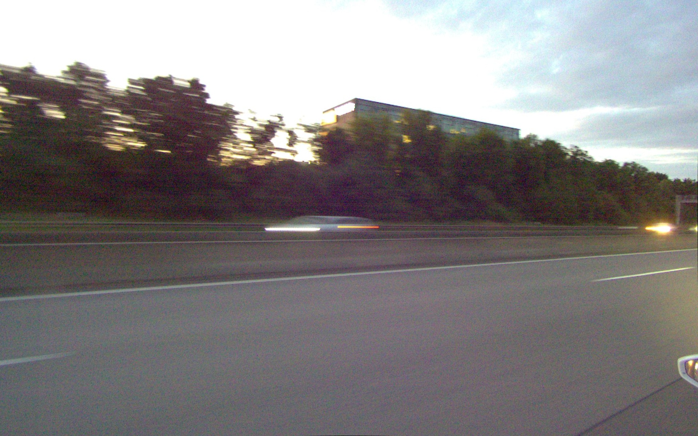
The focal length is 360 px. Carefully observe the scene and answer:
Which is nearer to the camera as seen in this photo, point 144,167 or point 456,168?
point 144,167

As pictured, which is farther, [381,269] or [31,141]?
[31,141]

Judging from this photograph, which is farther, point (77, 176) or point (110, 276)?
point (77, 176)

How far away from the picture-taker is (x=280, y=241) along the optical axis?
443 inches

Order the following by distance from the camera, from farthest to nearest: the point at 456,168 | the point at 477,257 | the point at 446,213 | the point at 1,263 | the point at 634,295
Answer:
the point at 456,168 > the point at 446,213 > the point at 477,257 > the point at 634,295 > the point at 1,263

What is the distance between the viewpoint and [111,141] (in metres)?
30.9

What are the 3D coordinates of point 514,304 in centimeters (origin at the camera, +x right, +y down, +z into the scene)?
(292, 144, 641)

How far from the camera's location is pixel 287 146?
42.3 metres

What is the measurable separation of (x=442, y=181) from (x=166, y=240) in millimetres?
43029

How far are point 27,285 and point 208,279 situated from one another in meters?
3.16

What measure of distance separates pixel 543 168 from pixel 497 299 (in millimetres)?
60672

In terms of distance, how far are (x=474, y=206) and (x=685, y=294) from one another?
4558cm

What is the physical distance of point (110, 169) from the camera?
100 ft

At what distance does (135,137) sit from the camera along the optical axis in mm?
34381

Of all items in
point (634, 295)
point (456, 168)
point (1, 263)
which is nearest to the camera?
point (1, 263)

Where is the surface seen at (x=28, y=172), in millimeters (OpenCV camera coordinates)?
(-23406, -3330, 25956)

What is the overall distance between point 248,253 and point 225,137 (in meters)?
25.3

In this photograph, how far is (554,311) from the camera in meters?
5.98

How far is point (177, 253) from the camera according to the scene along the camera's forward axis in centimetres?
812

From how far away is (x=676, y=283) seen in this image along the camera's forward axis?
9.09 meters

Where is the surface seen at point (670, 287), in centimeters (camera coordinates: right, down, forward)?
(745, 151, 838)

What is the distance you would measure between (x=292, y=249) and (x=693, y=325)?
7904mm

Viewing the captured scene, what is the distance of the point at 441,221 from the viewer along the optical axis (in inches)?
1881
